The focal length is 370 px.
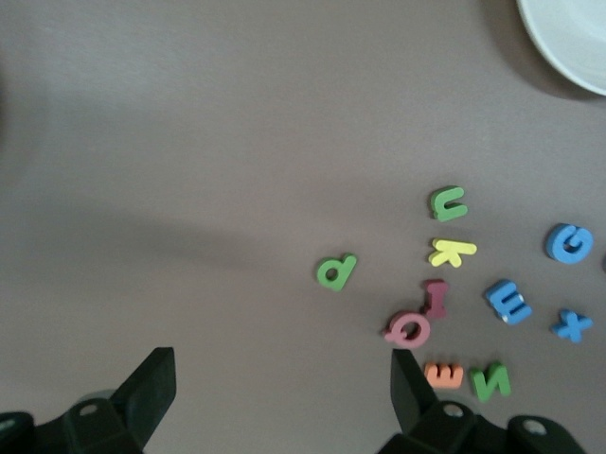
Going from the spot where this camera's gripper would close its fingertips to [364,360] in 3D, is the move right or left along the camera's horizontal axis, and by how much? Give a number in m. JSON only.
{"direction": "right", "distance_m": 0.062}

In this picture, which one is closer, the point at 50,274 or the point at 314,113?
the point at 314,113

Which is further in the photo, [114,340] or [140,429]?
[114,340]

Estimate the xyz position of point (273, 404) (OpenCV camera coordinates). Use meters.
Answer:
(-0.030, 0.159, 0.335)

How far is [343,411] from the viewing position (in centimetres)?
33.9

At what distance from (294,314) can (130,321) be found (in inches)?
5.47

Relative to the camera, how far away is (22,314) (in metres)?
0.305

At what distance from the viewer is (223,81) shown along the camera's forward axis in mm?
262

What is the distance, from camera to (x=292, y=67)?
10.27 inches

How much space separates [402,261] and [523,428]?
0.210 meters

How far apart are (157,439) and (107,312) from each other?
13.5 centimetres

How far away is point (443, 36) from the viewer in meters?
0.258

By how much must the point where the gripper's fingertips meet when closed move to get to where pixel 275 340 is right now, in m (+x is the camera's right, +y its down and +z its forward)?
(-0.016, 0.033, 0.154)

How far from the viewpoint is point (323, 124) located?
0.272 m

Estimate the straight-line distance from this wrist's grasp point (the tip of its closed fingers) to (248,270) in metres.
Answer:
0.144

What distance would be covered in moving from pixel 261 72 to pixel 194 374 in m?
0.258

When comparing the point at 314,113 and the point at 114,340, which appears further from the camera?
the point at 114,340

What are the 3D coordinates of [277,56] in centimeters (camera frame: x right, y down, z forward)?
(-2.0, -12.4, 25.9)

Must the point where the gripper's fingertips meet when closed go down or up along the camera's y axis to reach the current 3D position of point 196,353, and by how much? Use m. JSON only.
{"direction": "down", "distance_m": 0.044}

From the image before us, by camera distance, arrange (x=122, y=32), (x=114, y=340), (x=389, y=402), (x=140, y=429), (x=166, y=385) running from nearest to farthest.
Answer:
(x=140, y=429) < (x=166, y=385) < (x=122, y=32) < (x=114, y=340) < (x=389, y=402)

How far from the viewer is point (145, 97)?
26.4 centimetres

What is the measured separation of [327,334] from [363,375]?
0.054 metres

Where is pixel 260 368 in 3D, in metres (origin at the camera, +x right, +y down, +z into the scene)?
(-0.040, 0.122, 0.325)

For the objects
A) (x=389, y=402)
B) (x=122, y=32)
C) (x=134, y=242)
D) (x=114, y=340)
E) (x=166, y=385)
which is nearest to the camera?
(x=166, y=385)

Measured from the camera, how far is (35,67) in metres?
0.256

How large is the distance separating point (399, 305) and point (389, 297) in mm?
12

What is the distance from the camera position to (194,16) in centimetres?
25.1
